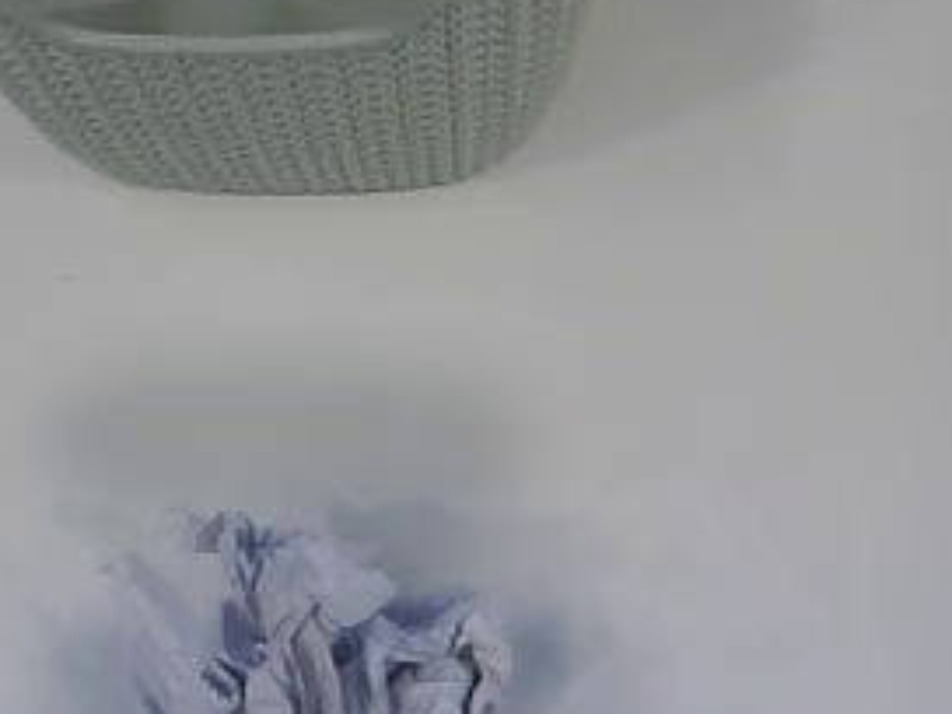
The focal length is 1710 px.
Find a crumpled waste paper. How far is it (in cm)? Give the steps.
Location: (299, 673)
Edge pixels: (138, 685), (507, 646)
Size in pixels = √((507 - 138)² + (685 - 646)²) = 371 px
Real size ≈ 7.4 cm
Distance from the camera = focal length · real size / size in pixels = 1710 · 7.4 / 371 = 34.1 cm
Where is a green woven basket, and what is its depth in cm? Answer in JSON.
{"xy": [239, 19], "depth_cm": 33.2}
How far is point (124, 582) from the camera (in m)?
0.344
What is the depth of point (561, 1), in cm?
34.8
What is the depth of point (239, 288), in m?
0.408
